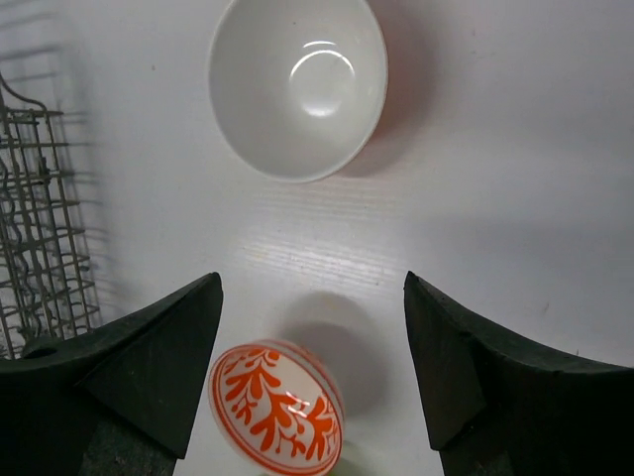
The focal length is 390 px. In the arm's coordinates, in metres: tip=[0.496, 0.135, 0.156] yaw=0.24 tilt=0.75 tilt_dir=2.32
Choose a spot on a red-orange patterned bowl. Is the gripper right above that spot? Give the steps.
Red-orange patterned bowl: pixel (275, 401)
Going straight down, the gripper lands at: (401, 221)
Offset right in the picture ≈ -0.098 m
Offset up in the picture ≈ -0.163 m
Picture right, in the arm's axes = (cos(yaw), sin(yaw)) = (cos(0.24), sin(0.24)) = (0.971, 0.238)
Picture up, in the arm's axes = (-sin(yaw), cos(yaw)) = (-0.238, 0.971)
Move = offset right * picture right + offset up * picture up = -0.098 * (0.971, 0.238) + (-0.163) * (-0.238, 0.971) = (-0.056, -0.182) m
Goal = tip + move = (0.496, 0.135) + (-0.056, -0.182) = (0.440, -0.047) m
Distance to move = sqrt((-0.056)^2 + (-0.182)^2) = 0.190 m
Lined up (within 0.02 m)? 0.190 >= 0.02, so no
